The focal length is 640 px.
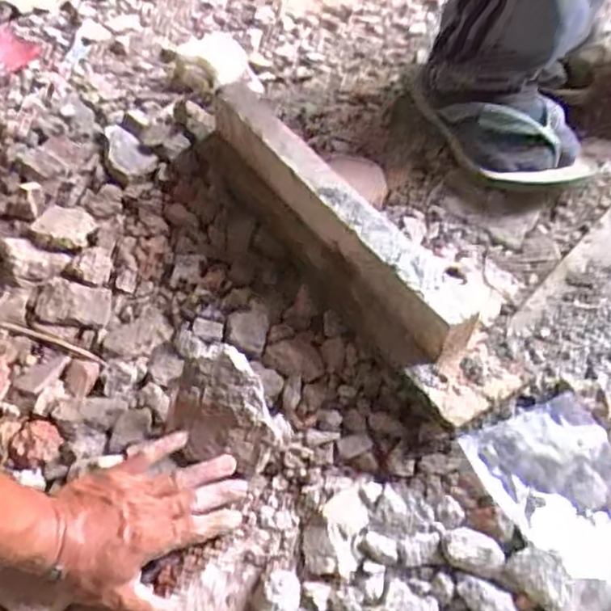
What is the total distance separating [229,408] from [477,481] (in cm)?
21.1

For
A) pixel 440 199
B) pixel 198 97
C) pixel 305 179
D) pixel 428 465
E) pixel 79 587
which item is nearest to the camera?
pixel 79 587

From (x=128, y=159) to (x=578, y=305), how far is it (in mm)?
531

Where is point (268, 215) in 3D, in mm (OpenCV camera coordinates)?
(-38, -93, 659)

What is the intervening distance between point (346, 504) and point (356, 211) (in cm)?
25.6

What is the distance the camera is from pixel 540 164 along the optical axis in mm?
696

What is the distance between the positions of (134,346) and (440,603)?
1.161ft

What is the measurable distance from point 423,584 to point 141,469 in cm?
23.5

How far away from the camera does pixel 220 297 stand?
2.107 ft

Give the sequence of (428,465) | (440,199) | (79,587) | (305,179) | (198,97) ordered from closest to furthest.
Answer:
(79,587)
(428,465)
(305,179)
(440,199)
(198,97)

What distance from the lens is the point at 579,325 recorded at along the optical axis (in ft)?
1.97

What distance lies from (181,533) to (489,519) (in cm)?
23.8

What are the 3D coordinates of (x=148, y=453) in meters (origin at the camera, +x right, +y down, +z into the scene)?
(-0.126, 0.119, 0.513)

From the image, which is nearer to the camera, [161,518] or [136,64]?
[161,518]

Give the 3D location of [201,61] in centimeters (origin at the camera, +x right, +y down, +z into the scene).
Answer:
(-13.7, -32.2, 84.3)

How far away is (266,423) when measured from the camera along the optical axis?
525 mm

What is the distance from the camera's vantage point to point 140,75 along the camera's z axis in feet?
2.87

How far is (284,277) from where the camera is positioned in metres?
0.65

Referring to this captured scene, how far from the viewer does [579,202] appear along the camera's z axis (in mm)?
668

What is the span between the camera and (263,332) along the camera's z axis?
60.6 centimetres

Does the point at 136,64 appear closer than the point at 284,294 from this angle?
No

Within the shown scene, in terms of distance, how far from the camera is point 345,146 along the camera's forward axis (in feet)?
2.51
